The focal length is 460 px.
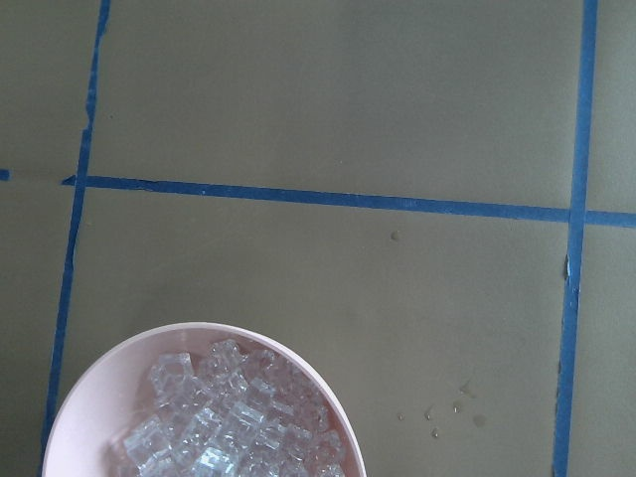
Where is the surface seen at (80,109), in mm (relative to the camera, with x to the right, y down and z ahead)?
(-211, -113, 406)

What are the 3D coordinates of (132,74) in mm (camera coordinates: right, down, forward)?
(-163, -142, 401)

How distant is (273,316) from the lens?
36.8cm

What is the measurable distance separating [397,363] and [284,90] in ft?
0.775

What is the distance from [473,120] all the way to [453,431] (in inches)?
9.28

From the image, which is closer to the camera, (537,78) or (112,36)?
(537,78)

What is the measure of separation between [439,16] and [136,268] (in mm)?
322

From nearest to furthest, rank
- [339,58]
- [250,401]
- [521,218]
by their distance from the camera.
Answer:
[250,401], [521,218], [339,58]

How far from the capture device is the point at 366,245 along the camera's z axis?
0.361m

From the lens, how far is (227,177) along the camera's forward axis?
38.2 cm

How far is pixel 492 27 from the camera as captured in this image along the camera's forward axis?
35.7 centimetres

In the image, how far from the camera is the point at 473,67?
0.357m

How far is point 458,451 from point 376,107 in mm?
270

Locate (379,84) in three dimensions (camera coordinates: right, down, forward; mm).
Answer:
(48, -122, 368)

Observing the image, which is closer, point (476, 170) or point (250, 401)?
point (250, 401)

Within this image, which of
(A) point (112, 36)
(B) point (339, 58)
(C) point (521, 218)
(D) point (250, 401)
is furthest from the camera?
(A) point (112, 36)

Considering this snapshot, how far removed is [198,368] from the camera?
335mm

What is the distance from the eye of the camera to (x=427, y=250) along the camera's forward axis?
0.353 metres

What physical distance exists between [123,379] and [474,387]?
252 millimetres

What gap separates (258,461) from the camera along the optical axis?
0.313m

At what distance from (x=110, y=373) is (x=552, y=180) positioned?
340 millimetres

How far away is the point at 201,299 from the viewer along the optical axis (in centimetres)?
37.8
